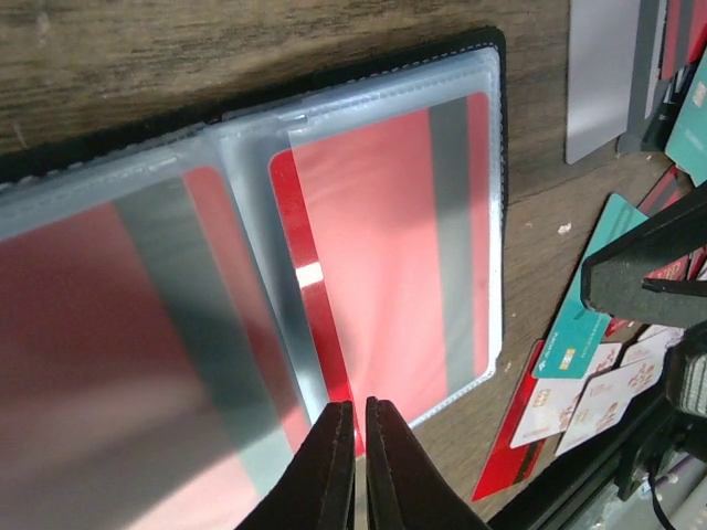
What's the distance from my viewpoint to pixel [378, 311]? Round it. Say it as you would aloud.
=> Four inches.
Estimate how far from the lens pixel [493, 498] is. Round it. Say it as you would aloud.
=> Nine inches.
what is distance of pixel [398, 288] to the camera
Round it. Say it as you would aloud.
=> Four inches.
